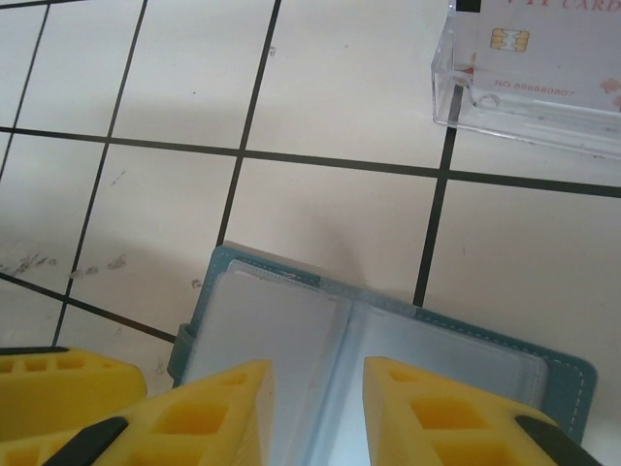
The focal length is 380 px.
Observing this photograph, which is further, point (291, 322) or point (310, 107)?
point (310, 107)

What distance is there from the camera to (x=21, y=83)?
0.278 metres

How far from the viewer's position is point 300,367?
15.5 centimetres

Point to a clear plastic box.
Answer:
(534, 78)

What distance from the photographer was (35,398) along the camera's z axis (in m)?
0.142

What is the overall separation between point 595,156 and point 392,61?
9.0 centimetres

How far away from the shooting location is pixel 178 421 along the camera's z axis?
0.071m

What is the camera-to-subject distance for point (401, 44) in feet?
0.561

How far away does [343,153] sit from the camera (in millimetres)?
174

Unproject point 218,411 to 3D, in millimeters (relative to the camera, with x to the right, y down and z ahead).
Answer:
(-17, 32, 71)

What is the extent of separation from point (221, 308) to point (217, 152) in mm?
81

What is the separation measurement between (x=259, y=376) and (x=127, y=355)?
0.156 metres

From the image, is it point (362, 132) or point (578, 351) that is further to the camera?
point (362, 132)

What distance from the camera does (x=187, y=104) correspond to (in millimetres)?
214

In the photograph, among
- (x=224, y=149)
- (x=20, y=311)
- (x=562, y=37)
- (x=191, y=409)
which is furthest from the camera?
(x=20, y=311)

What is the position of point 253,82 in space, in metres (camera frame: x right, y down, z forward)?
(-0.029, -0.081, 0.199)

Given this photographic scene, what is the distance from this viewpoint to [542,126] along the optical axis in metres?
0.143

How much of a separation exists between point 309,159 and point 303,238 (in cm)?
3.7
